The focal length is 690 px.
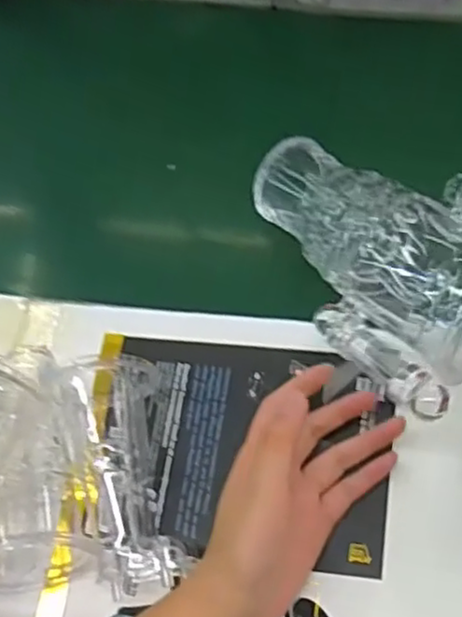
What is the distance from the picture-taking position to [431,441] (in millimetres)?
407

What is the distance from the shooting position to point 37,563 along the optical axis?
38.6cm

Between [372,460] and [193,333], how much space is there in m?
0.160

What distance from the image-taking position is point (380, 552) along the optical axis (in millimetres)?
384

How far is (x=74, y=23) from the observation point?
80.4cm

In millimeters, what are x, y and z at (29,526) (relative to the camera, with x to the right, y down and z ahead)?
(-116, 126, 390)

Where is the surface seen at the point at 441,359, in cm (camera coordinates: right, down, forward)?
(11.2, 2.8, 36.4)

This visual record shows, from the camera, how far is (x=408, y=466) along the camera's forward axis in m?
0.406

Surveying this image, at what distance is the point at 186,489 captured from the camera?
418mm

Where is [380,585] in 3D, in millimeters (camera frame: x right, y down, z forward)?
(86, 160, 373)

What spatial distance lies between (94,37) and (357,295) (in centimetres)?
54.4

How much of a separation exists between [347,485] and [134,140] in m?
0.665

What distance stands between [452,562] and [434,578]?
0.046 ft

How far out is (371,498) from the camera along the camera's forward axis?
0.402m

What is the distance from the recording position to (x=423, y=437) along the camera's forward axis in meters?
0.411

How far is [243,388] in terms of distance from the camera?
1.463 feet

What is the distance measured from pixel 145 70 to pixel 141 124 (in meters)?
0.082
